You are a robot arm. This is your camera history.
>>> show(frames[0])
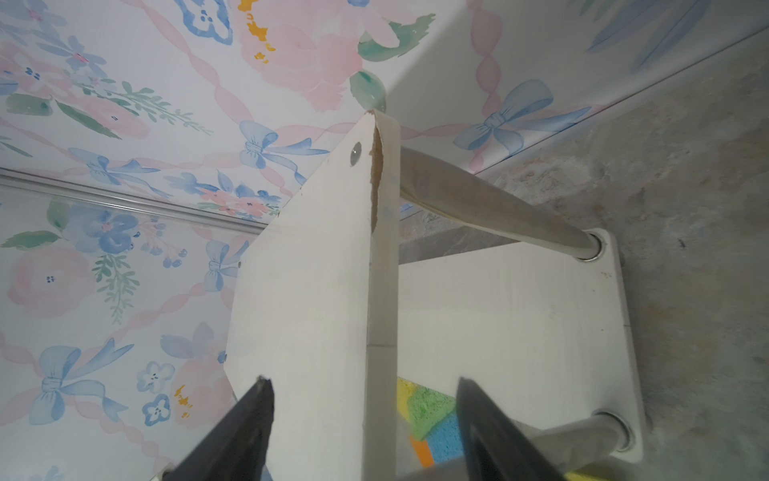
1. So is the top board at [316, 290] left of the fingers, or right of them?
Left
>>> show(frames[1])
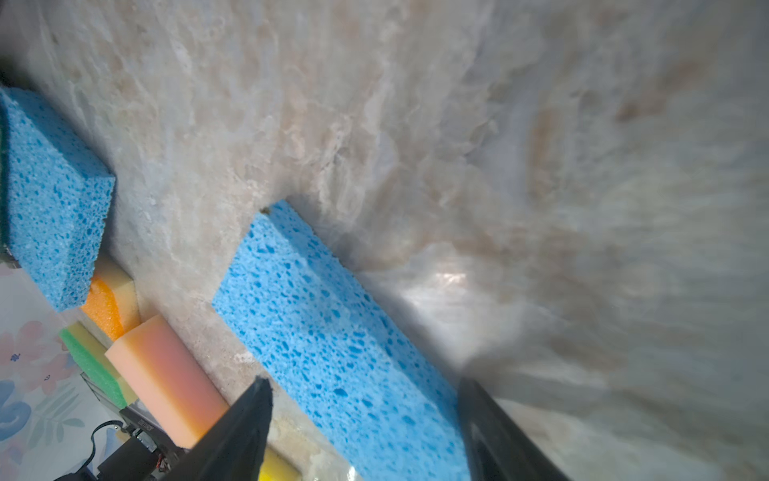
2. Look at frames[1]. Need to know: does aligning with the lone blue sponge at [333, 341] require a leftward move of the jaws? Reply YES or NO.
YES
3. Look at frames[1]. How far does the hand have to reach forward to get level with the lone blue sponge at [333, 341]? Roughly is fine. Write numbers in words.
One centimetre
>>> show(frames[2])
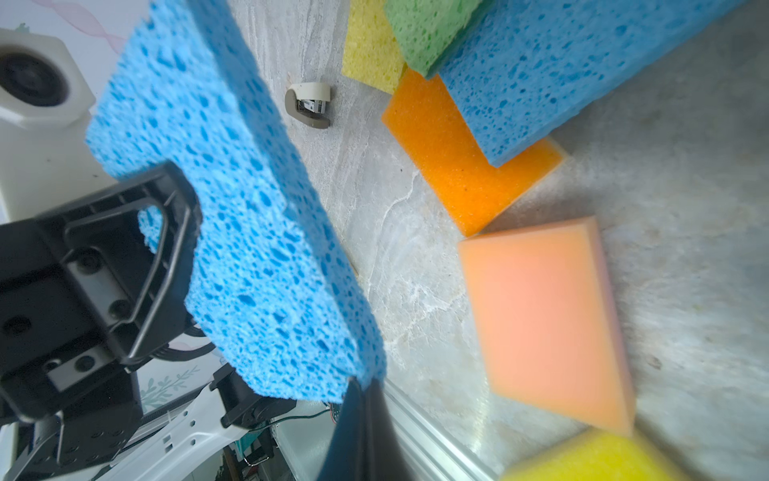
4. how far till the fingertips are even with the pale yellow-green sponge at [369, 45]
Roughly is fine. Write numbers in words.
Twenty centimetres
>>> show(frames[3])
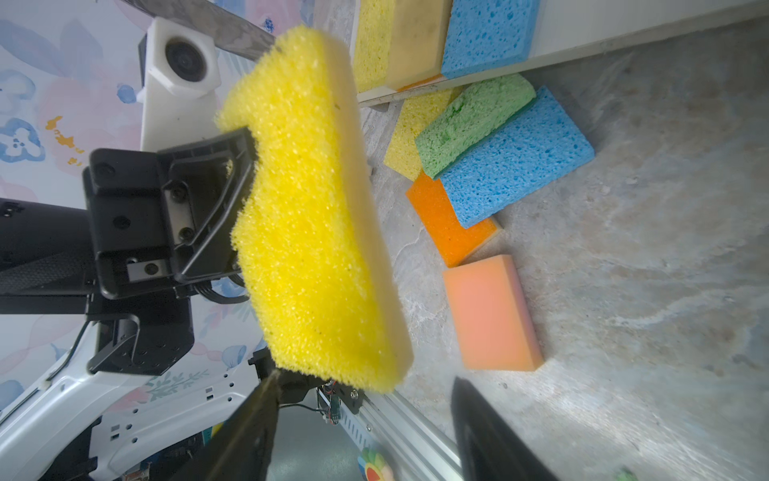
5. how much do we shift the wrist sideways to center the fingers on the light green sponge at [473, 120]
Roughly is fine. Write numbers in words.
Right by eleven centimetres
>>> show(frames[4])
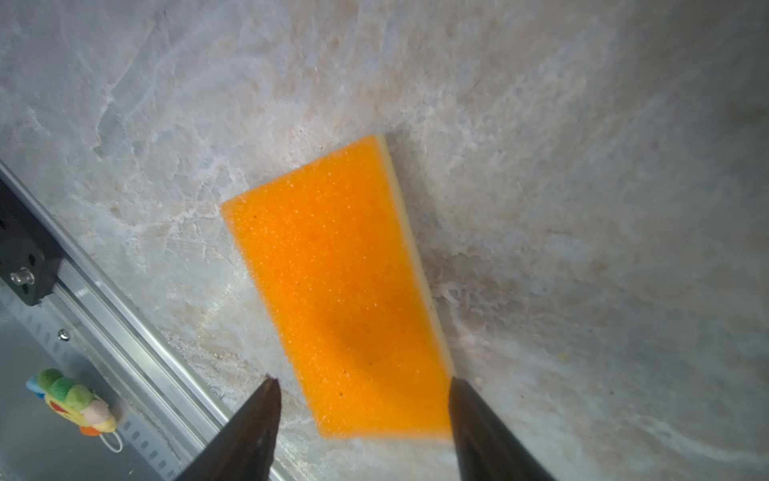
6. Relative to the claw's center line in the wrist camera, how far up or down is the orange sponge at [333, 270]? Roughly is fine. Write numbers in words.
Up by three centimetres
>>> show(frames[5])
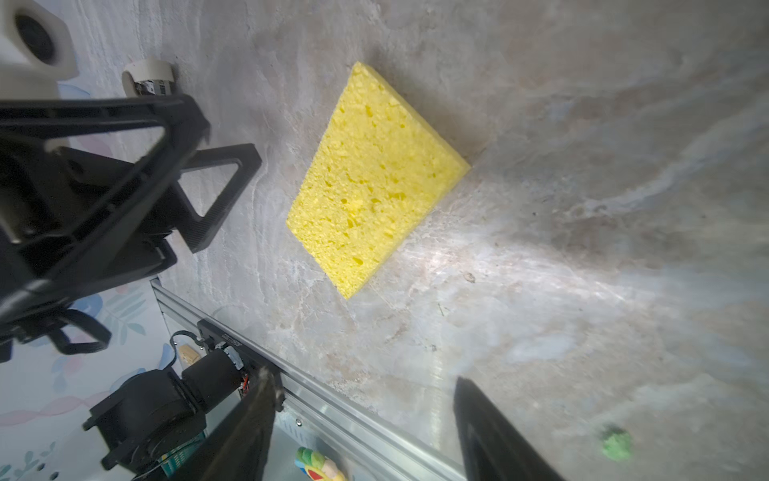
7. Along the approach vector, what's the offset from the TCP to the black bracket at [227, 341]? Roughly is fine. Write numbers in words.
Twenty-three centimetres
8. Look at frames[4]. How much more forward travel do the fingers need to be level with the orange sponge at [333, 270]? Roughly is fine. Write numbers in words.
Three centimetres
